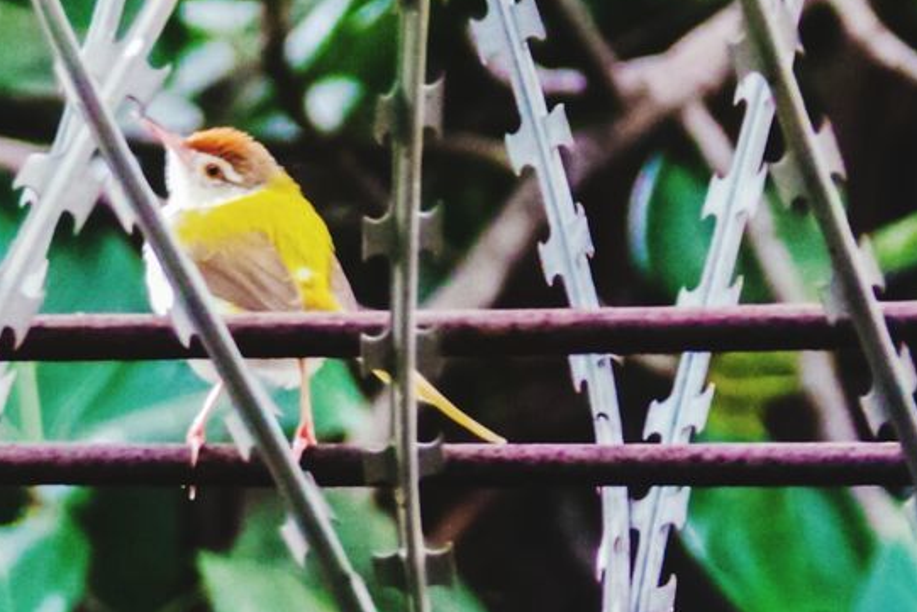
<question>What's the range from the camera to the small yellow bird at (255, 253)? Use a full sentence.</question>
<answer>The camera depth at the small yellow bird at (255, 253) is 69.7 cm.</answer>
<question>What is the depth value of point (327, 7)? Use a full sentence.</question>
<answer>Point (327, 7) is at a depth of 86.4 cm.</answer>
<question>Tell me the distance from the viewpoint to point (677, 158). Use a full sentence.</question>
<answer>Point (677, 158) has a depth from the camera of 89.5 cm.</answer>
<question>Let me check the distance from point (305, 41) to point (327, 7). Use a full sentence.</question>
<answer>A straight line from point (305, 41) to point (327, 7) would be 1.3 cm long.</answer>
